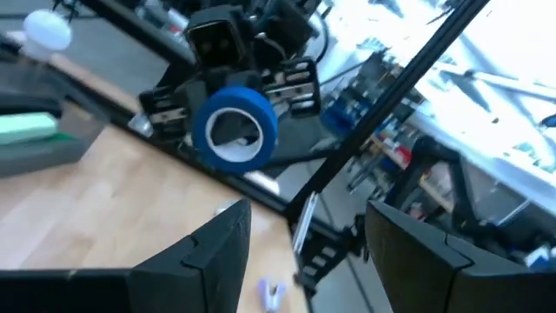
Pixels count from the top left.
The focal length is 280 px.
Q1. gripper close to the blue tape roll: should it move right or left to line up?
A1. left

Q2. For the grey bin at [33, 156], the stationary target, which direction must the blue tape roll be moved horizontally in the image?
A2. left

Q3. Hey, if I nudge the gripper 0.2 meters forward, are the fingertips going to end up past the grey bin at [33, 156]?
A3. nope

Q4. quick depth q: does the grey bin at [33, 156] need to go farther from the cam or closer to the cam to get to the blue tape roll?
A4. closer

